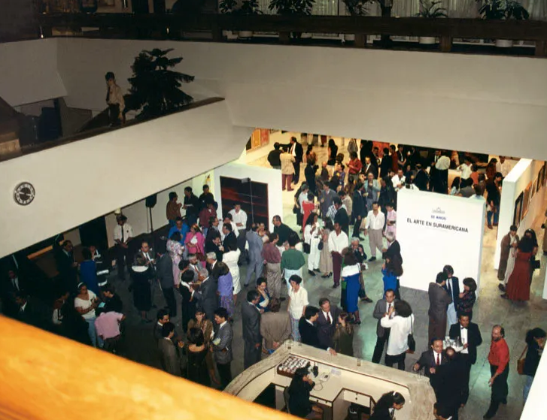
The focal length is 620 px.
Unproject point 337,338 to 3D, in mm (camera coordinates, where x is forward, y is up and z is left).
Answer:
(7374, -1536, -763)

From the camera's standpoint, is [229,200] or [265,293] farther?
[229,200]

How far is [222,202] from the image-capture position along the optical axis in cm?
1278

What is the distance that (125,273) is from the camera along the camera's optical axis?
1187 cm

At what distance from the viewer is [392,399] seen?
19.6 ft

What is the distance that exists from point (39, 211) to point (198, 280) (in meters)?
2.37

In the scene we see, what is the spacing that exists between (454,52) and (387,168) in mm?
5291

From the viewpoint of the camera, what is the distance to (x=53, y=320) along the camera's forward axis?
7.84 m

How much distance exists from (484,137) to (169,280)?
18.1ft

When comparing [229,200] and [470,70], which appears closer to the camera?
[470,70]

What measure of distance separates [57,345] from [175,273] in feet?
31.5

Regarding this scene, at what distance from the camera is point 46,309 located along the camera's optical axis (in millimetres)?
10678

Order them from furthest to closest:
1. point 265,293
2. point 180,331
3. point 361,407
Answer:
point 180,331, point 265,293, point 361,407

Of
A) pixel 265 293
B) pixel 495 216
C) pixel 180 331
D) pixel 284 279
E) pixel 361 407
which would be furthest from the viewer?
pixel 495 216

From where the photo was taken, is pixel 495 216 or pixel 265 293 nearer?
pixel 265 293

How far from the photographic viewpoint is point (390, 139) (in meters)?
10.8

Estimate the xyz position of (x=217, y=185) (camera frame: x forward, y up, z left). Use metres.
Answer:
(12.73, 0.51, 1.14)

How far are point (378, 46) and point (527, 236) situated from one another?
4.04m

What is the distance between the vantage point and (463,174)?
13458 mm

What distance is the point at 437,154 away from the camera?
1534 centimetres

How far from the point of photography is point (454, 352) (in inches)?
259

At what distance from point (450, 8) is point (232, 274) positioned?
28.5 ft

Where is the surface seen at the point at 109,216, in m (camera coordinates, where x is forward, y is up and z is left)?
(12.51, -0.12, 3.31)
